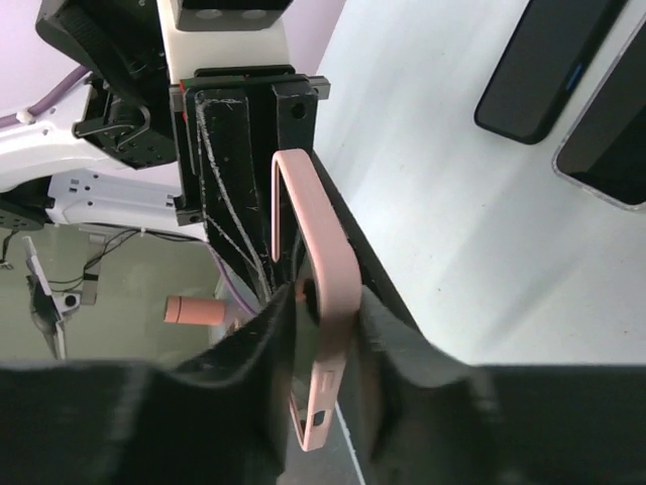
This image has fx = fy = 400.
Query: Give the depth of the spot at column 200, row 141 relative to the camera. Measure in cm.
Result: 18.1 centimetres
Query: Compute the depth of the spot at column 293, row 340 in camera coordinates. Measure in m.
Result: 0.130 metres
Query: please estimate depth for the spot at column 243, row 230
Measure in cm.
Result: 19.7 centimetres
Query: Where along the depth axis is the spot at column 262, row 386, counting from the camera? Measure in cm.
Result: 7.4 centimetres
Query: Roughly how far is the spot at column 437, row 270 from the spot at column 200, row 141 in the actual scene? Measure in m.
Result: 0.261 metres
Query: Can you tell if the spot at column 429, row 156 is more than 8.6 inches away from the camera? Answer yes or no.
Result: yes
